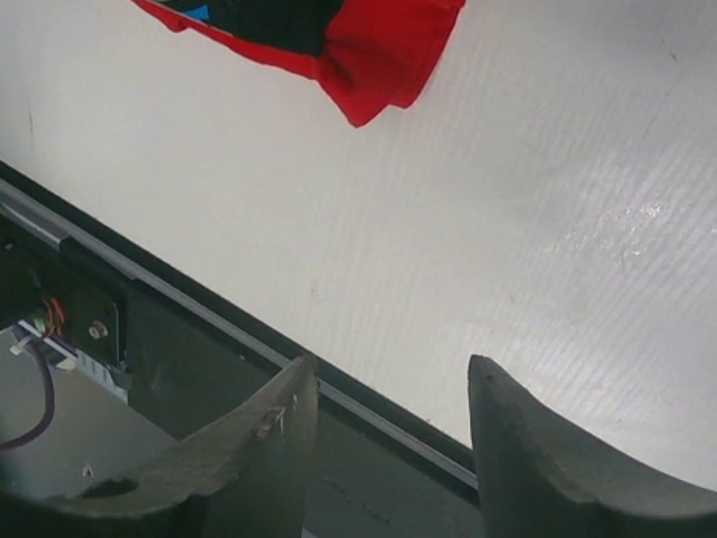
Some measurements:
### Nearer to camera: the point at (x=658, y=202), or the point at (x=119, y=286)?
The point at (x=658, y=202), by the look of it.

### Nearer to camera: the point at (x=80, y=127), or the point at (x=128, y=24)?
The point at (x=128, y=24), by the look of it.

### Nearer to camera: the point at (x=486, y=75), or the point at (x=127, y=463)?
The point at (x=486, y=75), by the look of it.

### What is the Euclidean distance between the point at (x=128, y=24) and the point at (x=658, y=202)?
My estimate is 275 mm.

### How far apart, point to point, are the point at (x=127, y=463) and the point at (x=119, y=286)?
Approximately 212 mm.

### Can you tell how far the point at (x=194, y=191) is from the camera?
The camera is 360 mm from the point at (x=194, y=191).

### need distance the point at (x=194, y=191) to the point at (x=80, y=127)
My estimate is 91 mm.

